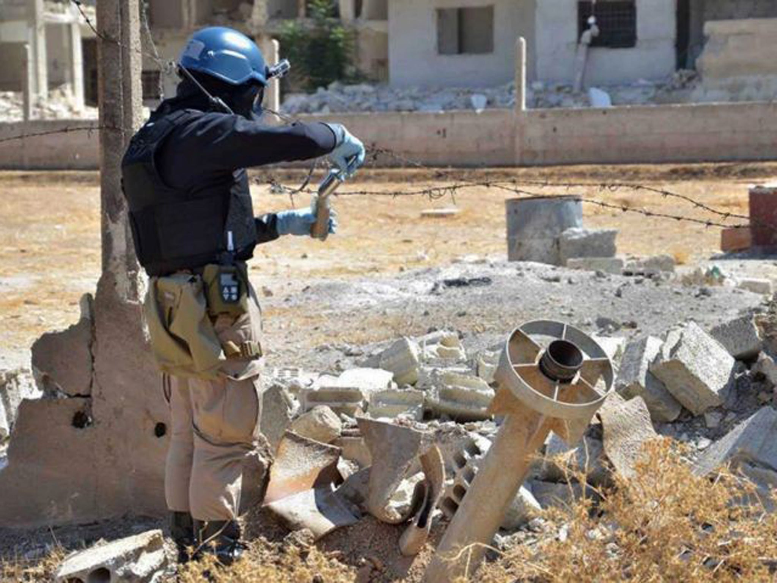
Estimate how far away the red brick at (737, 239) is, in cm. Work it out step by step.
Edge pixels: (720, 239), (751, 239)
Actual size ≈ 33.4 cm
Apparent size = 751 - 720 = 31 px
Focal length ≈ 1430 px
Distance = focal length · actual size / apparent size = 1430 · 33.4 / 31 = 1540.7 cm
